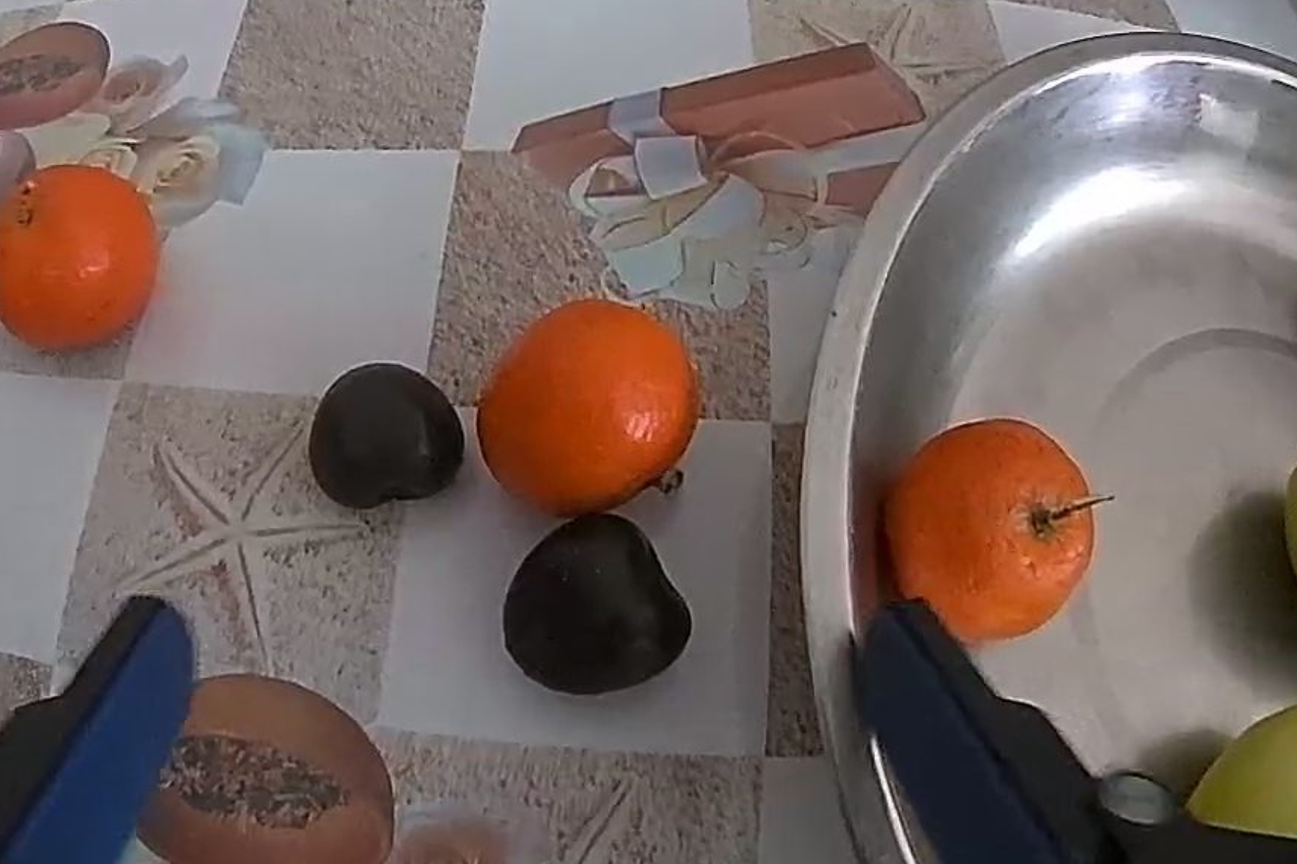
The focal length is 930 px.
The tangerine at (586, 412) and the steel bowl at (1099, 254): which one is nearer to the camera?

the tangerine

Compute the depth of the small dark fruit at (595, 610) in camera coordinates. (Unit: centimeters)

13.6 cm

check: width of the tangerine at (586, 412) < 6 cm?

yep

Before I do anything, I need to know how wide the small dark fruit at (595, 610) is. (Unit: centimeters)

2.7 cm

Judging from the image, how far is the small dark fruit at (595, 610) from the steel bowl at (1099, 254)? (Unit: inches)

5.4 in

